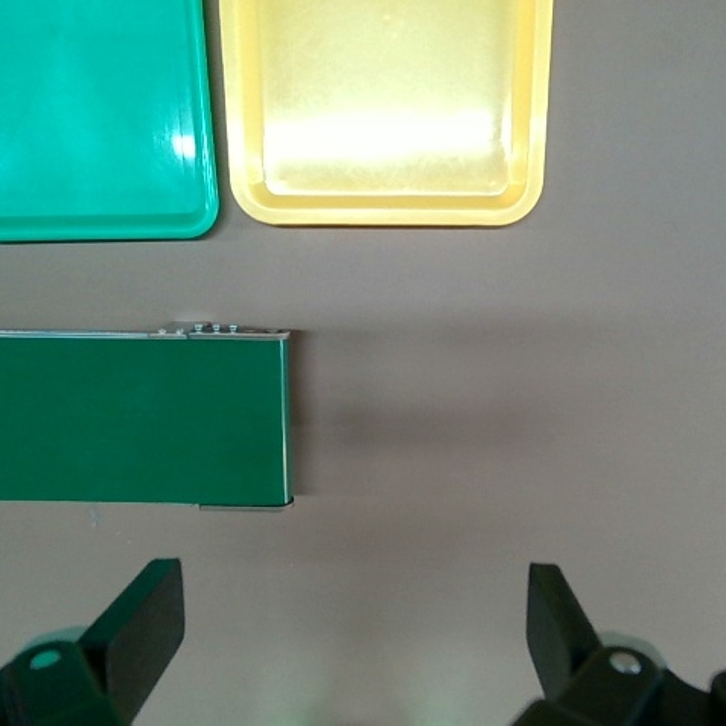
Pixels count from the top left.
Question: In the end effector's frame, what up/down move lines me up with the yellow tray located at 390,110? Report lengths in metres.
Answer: up: 0.237

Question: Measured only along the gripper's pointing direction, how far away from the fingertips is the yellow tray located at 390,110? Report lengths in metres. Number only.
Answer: 0.375

